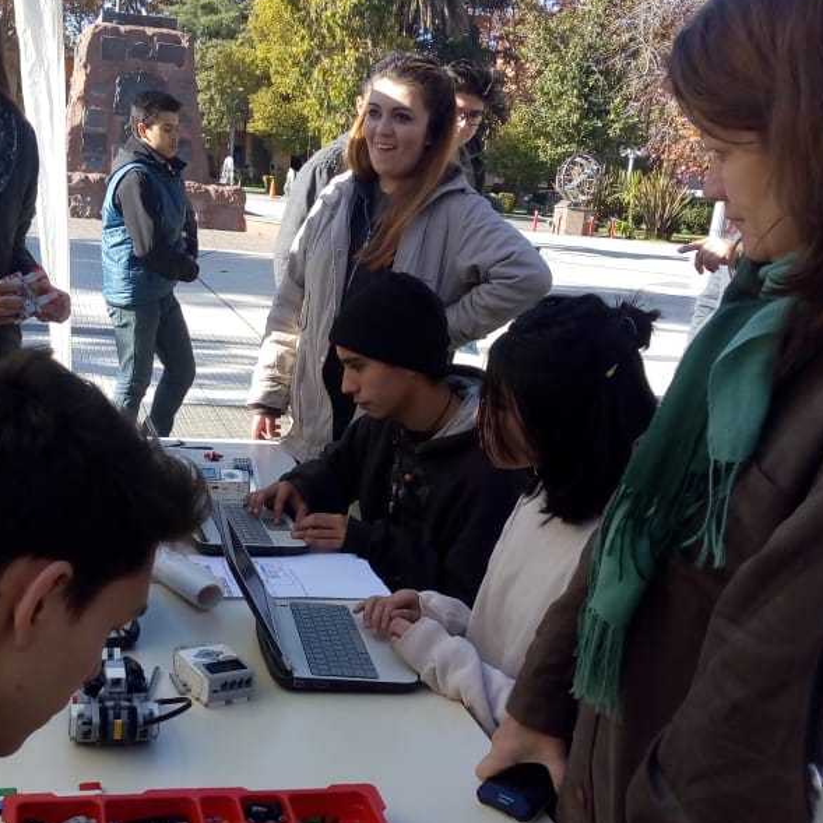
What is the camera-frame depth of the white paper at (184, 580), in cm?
221.3
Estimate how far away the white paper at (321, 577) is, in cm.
236.1
